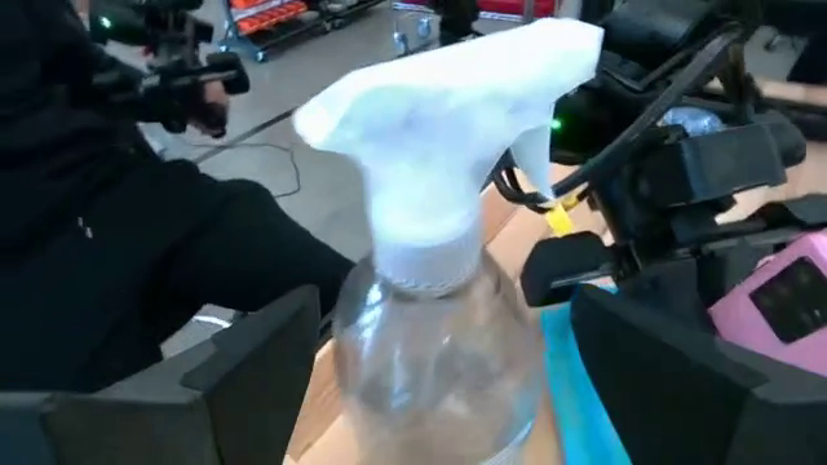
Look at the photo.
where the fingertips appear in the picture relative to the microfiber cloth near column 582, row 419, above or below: Above.
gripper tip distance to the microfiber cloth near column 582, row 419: 22.8 centimeters.
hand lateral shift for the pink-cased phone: Right 15.8 centimeters.
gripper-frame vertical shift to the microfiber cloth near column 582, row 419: Down 16.0 centimeters.
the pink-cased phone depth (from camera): 19.4 centimeters.
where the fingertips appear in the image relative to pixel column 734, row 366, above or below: Above.
